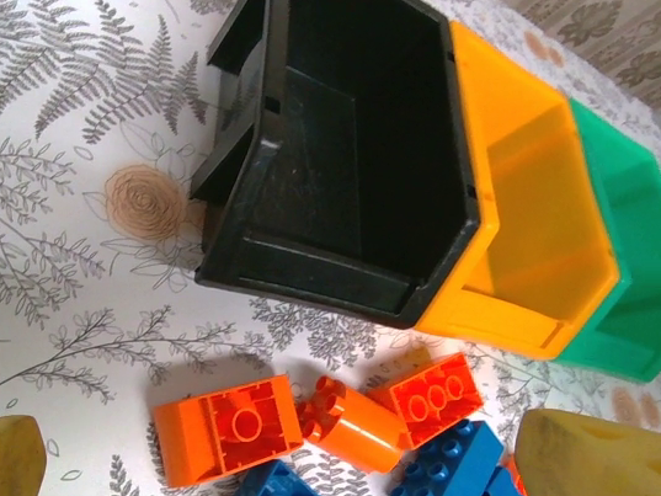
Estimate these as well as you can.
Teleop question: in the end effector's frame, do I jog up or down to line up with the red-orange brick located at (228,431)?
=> Down.
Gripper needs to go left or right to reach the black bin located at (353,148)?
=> Right.
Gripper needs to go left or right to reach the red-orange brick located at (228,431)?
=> Left.
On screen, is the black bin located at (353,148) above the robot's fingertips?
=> Yes.
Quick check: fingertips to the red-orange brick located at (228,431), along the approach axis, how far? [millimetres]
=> 72mm.
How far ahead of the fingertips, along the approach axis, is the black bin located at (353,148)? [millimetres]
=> 247mm.
